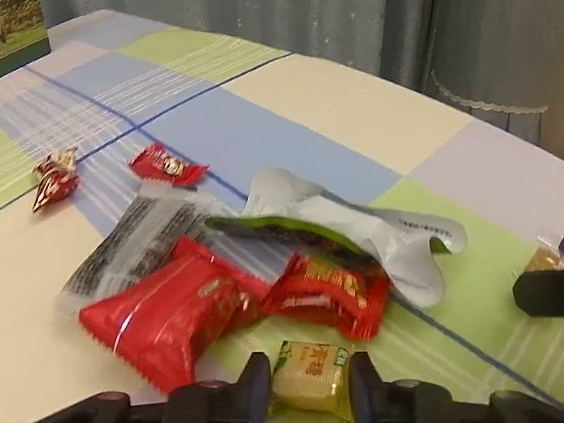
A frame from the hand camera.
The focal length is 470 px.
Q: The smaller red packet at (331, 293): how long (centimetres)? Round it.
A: 4 centimetres.
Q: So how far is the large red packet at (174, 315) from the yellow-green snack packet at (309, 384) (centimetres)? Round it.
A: 5 centimetres.
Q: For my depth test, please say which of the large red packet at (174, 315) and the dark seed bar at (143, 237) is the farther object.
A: The dark seed bar.
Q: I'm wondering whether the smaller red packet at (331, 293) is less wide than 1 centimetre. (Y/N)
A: N.
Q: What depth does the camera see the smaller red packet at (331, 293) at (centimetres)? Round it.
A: 18 centimetres.
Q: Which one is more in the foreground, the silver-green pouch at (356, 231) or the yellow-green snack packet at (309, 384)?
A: The yellow-green snack packet.
